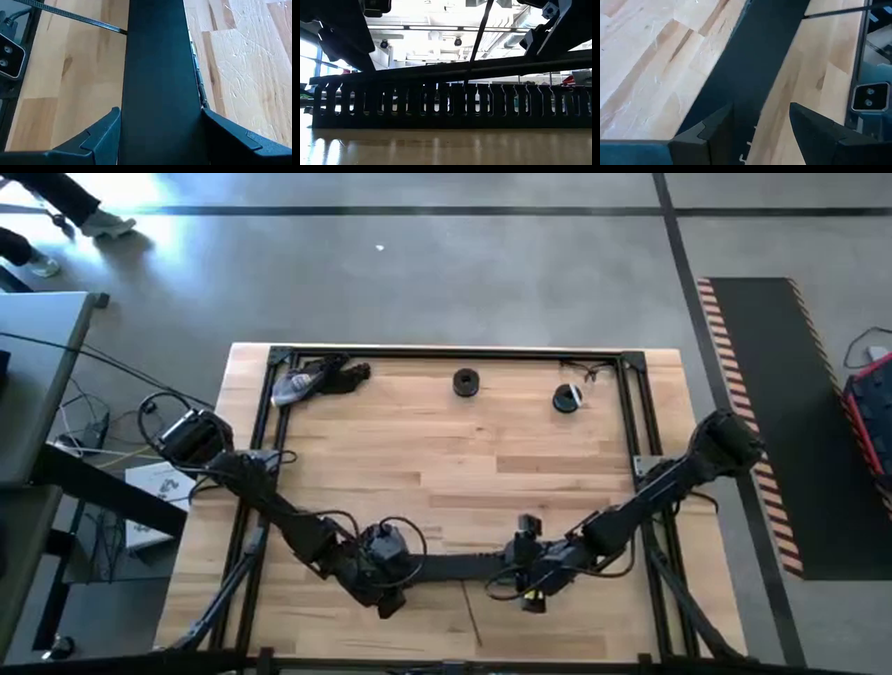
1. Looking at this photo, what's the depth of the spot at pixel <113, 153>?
81 mm
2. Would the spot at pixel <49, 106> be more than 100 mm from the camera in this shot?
yes
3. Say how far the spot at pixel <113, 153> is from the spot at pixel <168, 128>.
31 mm
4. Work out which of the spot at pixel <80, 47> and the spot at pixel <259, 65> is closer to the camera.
the spot at pixel <259, 65>
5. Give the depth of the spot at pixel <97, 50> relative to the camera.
224 mm
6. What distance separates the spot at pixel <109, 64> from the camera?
214 mm
